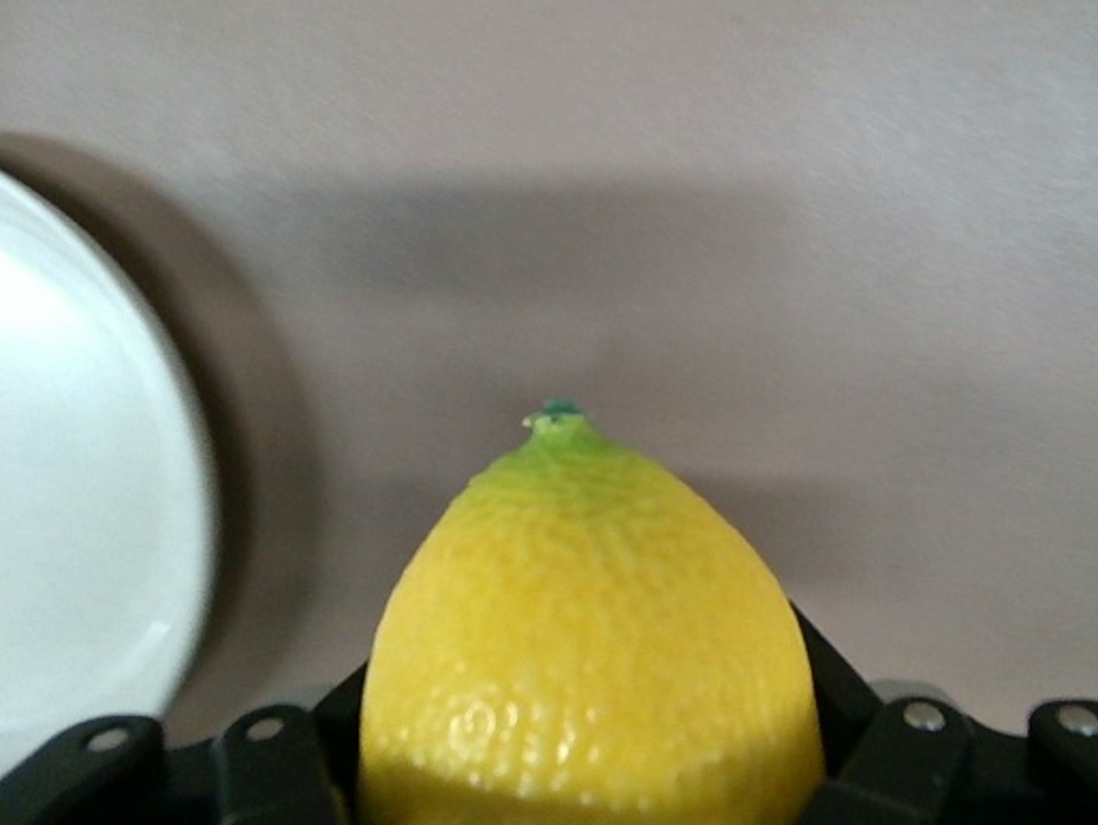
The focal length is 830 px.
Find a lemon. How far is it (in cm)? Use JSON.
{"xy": [588, 648], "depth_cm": 10.3}
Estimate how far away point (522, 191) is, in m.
0.217
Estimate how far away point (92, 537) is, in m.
0.233
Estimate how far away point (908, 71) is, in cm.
20.3
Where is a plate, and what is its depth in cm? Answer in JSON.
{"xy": [99, 467], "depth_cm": 23.0}
